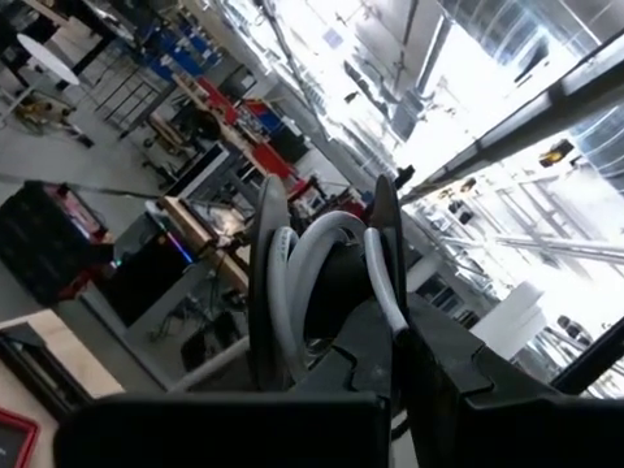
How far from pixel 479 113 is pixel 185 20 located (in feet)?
11.759

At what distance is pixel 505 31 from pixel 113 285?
2.628 metres

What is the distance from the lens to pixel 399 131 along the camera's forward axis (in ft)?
15.538

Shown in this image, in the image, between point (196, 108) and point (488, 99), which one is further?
point (196, 108)

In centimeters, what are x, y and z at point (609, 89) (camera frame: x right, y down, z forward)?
(100.4, -49.1, 132.6)

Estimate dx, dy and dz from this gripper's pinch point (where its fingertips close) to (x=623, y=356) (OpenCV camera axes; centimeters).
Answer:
(48.5, 18.0, 52.4)

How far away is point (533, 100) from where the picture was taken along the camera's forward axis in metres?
1.857

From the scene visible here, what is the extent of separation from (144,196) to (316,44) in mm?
2545

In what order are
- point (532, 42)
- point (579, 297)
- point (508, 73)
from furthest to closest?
point (579, 297) → point (508, 73) → point (532, 42)

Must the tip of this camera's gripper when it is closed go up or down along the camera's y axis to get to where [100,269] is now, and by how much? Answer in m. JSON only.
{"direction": "down", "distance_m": 0.163}

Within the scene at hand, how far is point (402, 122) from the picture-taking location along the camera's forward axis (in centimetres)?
472.3

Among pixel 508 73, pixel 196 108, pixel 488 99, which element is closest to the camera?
pixel 508 73

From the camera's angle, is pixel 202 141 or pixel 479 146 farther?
pixel 202 141

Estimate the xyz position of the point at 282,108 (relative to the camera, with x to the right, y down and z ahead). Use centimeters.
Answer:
(-33.3, -148.1, 504.4)

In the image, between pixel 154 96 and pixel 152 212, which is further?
pixel 154 96

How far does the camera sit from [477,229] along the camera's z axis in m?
4.606

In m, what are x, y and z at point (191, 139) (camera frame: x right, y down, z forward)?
(-1.344, -1.063, 4.911)

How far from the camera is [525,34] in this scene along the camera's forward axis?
83.28 inches

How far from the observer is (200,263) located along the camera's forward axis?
2425mm

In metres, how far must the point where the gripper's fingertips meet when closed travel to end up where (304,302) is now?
0.026

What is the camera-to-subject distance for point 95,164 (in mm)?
3976

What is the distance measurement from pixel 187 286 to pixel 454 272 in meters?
3.264

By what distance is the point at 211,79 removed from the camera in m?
5.101

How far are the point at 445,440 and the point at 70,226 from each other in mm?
2382

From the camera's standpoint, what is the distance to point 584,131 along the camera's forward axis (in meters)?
2.157

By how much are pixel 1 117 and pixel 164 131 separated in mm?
1808

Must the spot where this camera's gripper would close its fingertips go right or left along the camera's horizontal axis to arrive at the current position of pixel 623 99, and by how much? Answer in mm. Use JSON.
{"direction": "right", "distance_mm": 1053}
